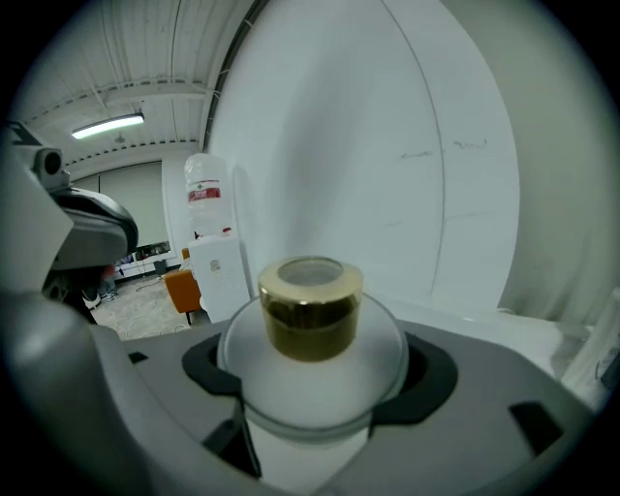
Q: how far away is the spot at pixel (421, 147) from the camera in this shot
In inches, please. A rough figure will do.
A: Roughly 6 inches.
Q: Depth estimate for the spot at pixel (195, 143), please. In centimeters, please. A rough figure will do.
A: Roughly 231 centimeters.
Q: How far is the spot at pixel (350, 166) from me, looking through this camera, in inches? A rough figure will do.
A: Roughly 9 inches.
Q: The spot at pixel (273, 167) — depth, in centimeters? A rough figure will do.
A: Roughly 43 centimeters.
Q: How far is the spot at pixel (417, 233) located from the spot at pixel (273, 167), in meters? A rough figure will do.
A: Roughly 0.44 meters.
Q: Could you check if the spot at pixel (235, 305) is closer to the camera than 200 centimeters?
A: Yes.
